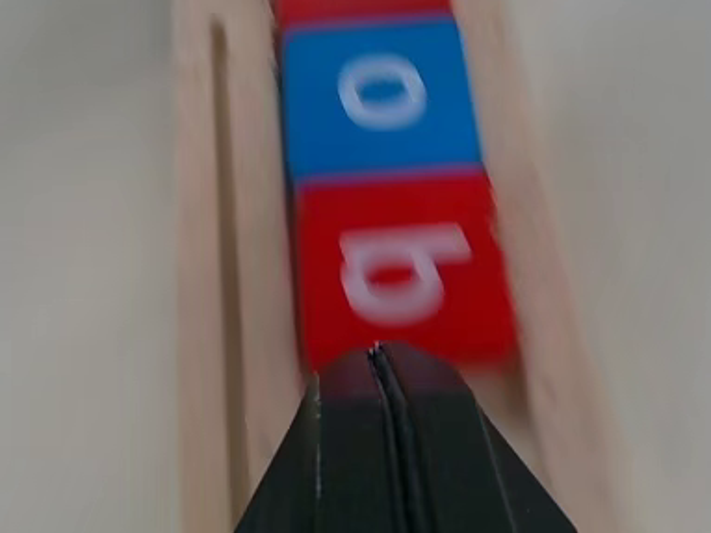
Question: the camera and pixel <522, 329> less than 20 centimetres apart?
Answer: Yes

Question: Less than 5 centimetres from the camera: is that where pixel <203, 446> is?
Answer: No

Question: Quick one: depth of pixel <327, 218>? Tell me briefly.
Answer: It's roughly 11.2 centimetres from the lens.

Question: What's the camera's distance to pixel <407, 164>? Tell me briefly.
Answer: Somewhere near 11.6 centimetres.

